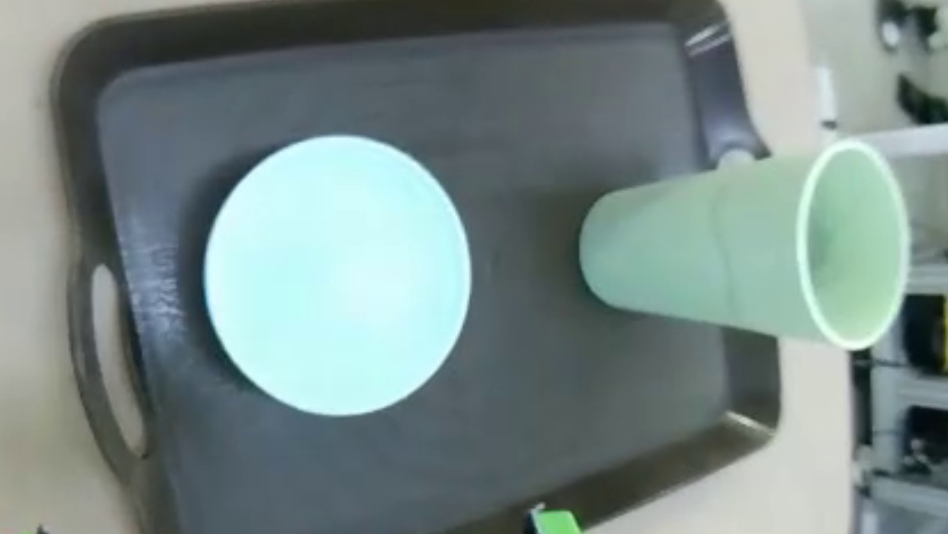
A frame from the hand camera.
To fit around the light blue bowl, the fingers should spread 115 mm.
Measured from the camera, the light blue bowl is 338 mm away.
